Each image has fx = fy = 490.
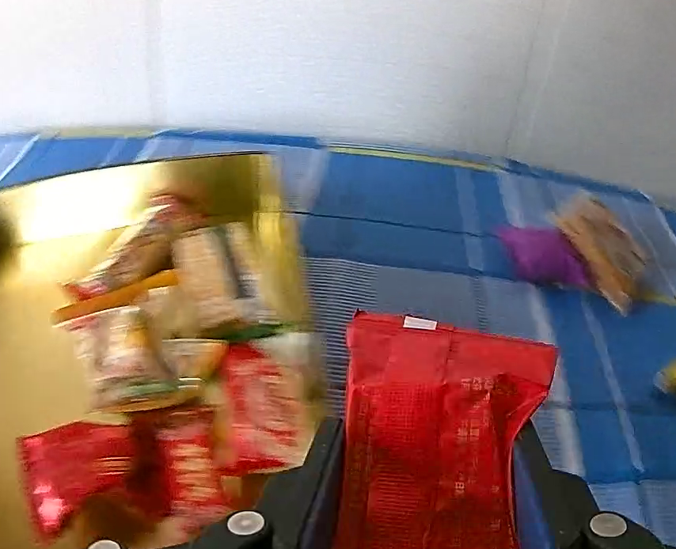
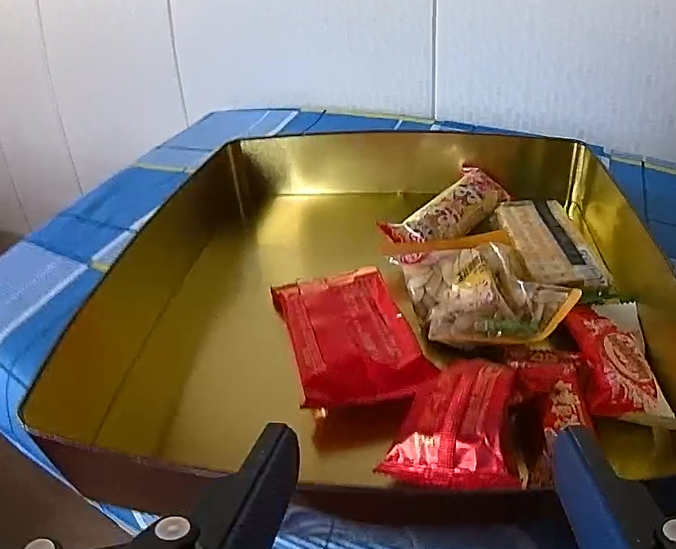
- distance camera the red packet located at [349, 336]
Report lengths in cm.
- ~22 centimetres
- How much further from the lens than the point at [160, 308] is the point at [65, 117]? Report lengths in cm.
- ~58 centimetres
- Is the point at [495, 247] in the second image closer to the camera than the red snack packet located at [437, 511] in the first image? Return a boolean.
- false
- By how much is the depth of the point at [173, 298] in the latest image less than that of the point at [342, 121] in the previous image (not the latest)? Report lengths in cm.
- 20 centimetres
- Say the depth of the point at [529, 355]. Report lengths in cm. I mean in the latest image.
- ~20 centimetres
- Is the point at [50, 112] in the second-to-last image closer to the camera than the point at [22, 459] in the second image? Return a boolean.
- true
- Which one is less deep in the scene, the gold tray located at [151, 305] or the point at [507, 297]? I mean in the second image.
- the point at [507, 297]
